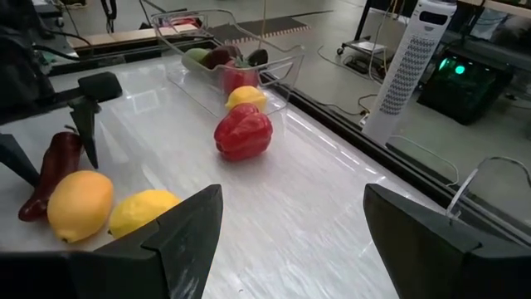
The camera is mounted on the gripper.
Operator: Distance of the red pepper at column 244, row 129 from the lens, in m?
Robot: Approx. 0.353 metres.
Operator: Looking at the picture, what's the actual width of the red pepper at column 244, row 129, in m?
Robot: Approx. 0.080 metres.
